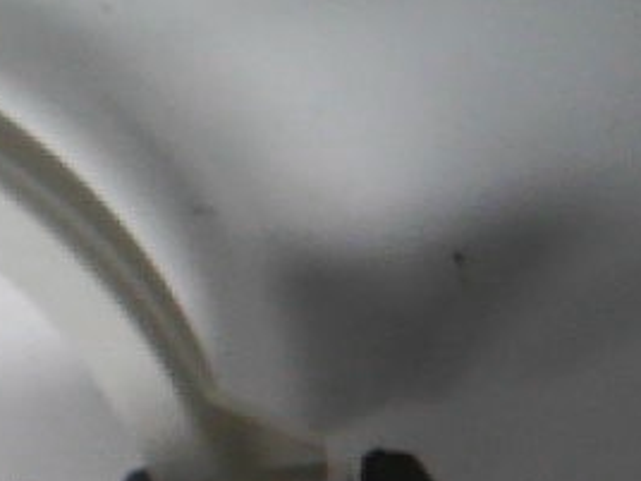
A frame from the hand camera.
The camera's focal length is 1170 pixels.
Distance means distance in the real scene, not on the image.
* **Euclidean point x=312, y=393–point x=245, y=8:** 4.6 centimeters
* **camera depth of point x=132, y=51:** 13.1 centimeters
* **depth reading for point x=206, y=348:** 14.0 centimeters
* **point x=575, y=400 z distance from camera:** 14.2 centimeters
